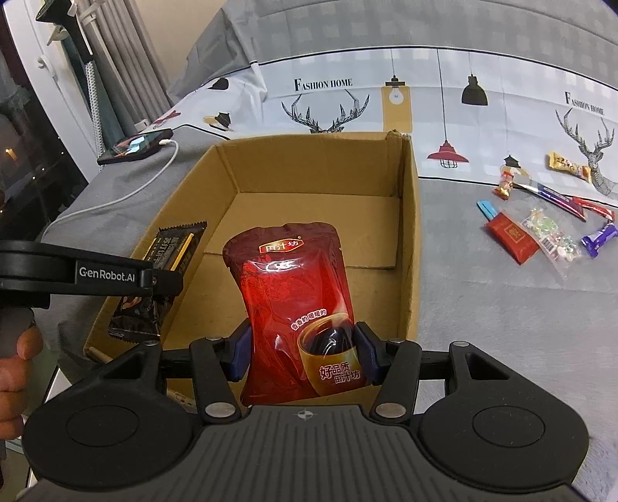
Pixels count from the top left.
- I'd like the distance from the camera to the spot at [126, 230].
[A] 31.9 centimetres
[B] 49.6 centimetres
[C] 20.5 centimetres
- A
- Does the spot at [261, 438] appear deeper in the image than the spot at [252, 42]?
[A] Yes
[B] No
- B
- How far is the spot at [331, 169] from where the picture was taken?
[A] 61.9 centimetres
[B] 39.2 centimetres
[C] 97.8 centimetres
[D] 24.8 centimetres
- B
